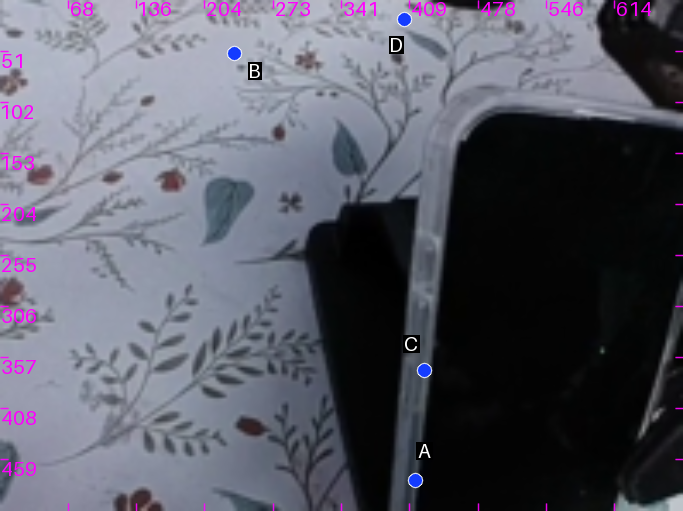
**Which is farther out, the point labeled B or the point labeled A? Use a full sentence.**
Comparing the point labeled A and the point labeled B, the more distant object is the point labeled B.

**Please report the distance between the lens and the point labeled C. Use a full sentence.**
The image puts the point labeled C at a depth of 13.2 centimeters.

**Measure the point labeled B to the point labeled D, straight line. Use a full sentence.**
distance from the point labeled B to the point labeled D is roughly 10.0 centimeters

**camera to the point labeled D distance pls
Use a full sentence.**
The range from the camera to the point labeled D is 33.6 centimeters.

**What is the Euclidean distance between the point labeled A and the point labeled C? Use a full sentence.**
A straight line from the point labeled A to the point labeled C would be 3.1 centimeters long.

